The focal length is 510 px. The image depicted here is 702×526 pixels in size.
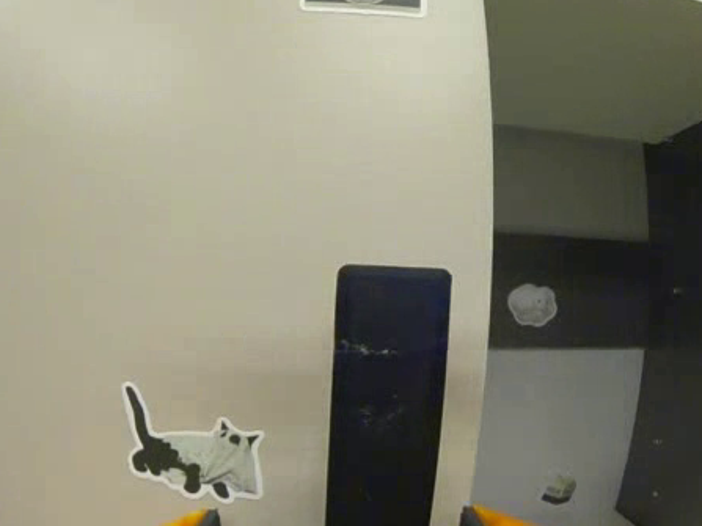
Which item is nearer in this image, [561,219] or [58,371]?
[58,371]

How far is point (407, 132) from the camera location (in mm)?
175

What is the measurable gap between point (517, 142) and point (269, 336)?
410mm

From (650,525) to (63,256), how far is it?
0.522 m

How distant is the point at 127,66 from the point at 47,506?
0.687 feet

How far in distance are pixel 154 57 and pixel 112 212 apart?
0.246 ft

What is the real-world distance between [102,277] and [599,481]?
20.22 inches

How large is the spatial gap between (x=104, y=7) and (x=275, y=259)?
15.8cm

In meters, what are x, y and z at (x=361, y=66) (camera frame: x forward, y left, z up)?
(0.178, -0.004, 0.085)

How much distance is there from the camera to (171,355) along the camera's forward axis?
16.6 centimetres

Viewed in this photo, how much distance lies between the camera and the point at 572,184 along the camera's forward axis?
47.7cm

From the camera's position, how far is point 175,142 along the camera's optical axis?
17.4 centimetres

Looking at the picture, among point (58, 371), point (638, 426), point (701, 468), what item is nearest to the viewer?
point (58, 371)

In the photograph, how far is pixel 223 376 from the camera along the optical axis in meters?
0.165

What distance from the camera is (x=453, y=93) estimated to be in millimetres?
178

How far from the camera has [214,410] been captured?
6.45 inches

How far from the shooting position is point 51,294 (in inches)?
6.60

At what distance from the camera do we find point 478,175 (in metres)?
0.174

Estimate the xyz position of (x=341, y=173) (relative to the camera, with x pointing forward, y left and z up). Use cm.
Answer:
(17.3, 0.3, 3.6)

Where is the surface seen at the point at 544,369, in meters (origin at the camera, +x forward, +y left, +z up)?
(0.463, -0.192, -0.120)

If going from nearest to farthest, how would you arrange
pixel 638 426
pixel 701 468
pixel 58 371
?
1. pixel 58 371
2. pixel 701 468
3. pixel 638 426

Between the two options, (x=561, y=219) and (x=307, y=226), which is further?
(x=561, y=219)
